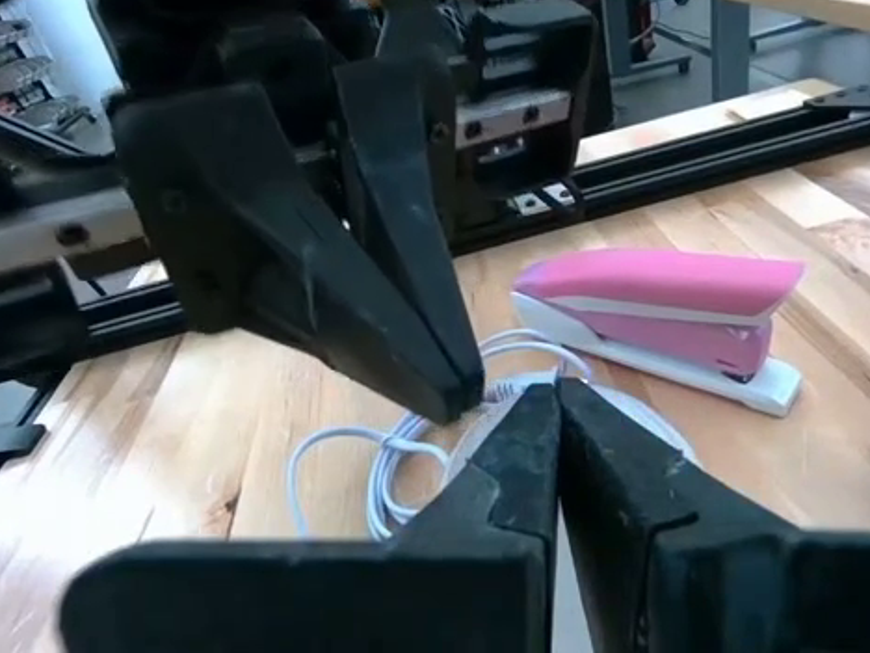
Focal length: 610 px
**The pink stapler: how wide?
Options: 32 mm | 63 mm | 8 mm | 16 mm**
63 mm

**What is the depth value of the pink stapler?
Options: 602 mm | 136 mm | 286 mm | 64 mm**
286 mm

